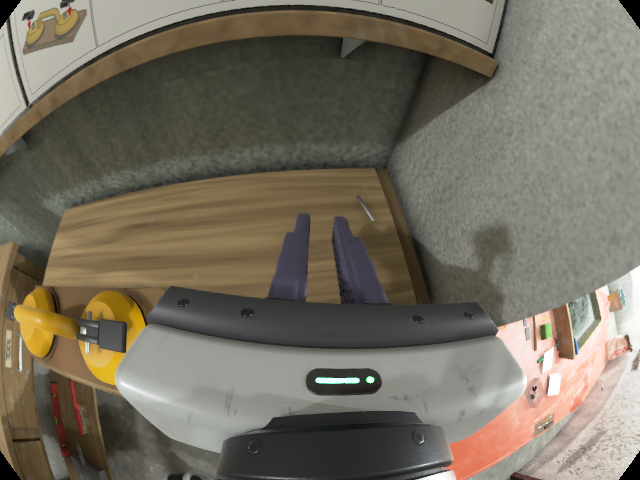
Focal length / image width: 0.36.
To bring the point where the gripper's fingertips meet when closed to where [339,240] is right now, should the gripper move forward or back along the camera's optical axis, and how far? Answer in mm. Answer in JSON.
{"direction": "back", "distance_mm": 47}

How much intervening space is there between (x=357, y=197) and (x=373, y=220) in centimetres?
4.3

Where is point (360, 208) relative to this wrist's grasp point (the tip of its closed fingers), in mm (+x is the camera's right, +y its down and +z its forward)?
(58, -34, 121)

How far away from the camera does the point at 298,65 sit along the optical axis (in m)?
0.214

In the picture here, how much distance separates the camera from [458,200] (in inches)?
8.64

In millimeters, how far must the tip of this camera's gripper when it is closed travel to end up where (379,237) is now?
130

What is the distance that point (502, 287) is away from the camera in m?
0.162

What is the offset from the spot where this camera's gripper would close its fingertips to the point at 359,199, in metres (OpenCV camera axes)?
(0.056, -0.048, 0.122)

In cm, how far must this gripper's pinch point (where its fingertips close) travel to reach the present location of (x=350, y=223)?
11.6

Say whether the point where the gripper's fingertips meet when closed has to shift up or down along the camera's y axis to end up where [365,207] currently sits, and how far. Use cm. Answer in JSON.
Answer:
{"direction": "up", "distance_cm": 3.5}

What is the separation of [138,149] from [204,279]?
0.233 metres

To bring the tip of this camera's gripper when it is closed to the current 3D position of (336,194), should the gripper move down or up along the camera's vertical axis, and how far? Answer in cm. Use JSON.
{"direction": "up", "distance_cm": 5.6}

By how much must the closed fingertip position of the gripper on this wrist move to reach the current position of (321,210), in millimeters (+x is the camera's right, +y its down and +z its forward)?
(1, -30, 114)

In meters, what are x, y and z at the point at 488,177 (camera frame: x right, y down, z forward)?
(0.157, -0.058, 0.170)

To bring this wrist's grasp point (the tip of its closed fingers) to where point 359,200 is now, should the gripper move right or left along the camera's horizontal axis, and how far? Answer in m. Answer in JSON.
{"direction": "right", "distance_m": 0.056}

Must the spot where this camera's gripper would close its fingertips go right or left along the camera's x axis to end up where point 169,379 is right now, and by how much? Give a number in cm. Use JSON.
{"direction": "left", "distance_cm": 3.8}

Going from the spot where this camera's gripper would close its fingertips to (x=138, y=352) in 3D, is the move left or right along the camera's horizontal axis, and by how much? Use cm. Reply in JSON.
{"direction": "left", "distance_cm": 5.2}

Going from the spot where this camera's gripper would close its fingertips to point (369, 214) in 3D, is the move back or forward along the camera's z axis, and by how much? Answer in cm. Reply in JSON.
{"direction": "forward", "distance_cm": 11.1}

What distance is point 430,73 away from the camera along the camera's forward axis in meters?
0.214
